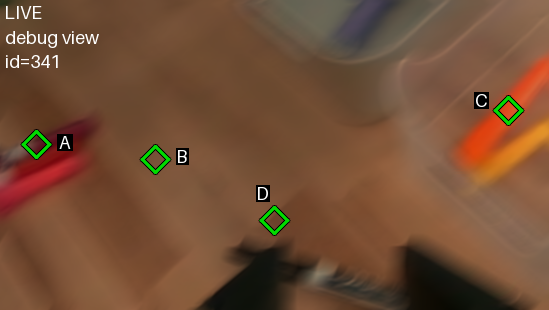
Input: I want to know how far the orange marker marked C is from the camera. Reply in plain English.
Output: Seen from the camera, the orange marker marked C lies at a depth of 25.3 centimetres.
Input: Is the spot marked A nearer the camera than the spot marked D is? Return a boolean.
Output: false
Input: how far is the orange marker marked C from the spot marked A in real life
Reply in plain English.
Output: Straight-line distance, the spot marked A to the orange marker marked C: 30.5 centimetres.
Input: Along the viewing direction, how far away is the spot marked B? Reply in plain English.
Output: In camera coordinates, the spot marked B has a depth of 30.5 centimetres.
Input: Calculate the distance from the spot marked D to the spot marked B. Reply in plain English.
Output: The real-world distance between the spot marked D and the spot marked B is approximately 9.3 centimetres.
